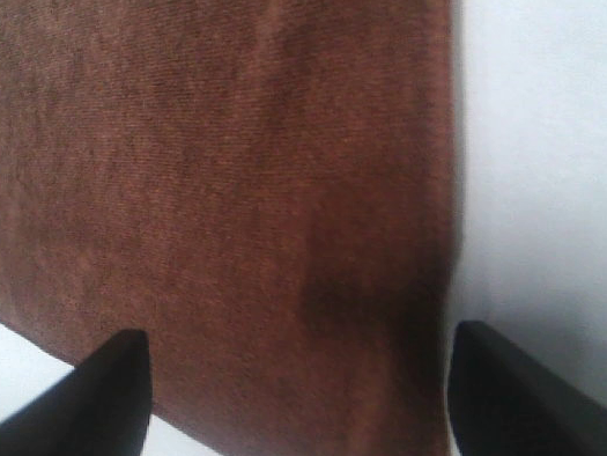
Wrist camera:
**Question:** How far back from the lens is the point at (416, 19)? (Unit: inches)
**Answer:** 4.8

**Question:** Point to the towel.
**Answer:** (216, 156)

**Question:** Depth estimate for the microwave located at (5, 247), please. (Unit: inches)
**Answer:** Not found

